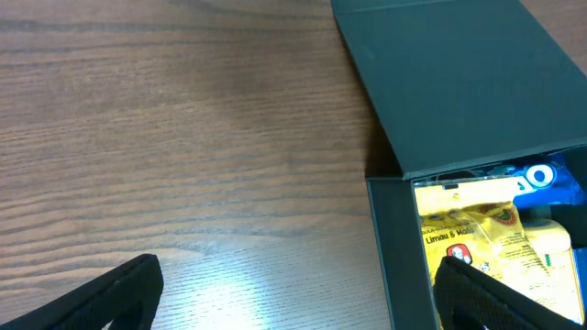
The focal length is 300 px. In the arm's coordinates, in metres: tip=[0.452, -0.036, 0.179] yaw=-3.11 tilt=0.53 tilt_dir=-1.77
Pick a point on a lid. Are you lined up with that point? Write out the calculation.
Lid: at (475, 83)
Spot straight below the gripper: (267, 212)
Gap right in the image ~ 0.173 m
Gap up in the image ~ 0.114 m
Image right, in the arm's axes = (cos(yaw), sin(yaw)) = (cos(-3.11), sin(-3.11)) = (-1.000, -0.032)
Image up, in the arm's axes = (-sin(yaw), cos(yaw)) = (0.032, -1.000)
Move = gap right * image right + gap up * image up = 0.173 * (-1.000, -0.032) + 0.114 * (0.032, -1.000) = (-0.169, -0.120) m
Target = tip + move = (0.452, -0.036) + (-0.169, -0.120) = (0.283, -0.156) m
Distance to move = sqrt((-0.169)**2 + (-0.120)**2) = 0.207 m
Lined up (within 0.02 m)? 0.207 >= 0.02, so no
